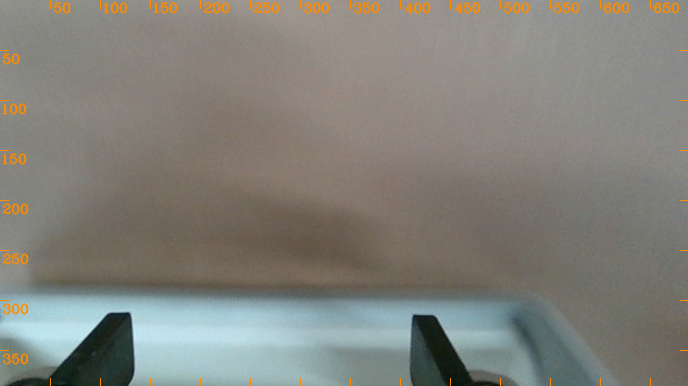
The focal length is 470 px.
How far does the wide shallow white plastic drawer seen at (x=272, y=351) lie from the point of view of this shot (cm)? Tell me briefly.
About 21.9 cm.
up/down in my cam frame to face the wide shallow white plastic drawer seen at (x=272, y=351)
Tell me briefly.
Should be down.
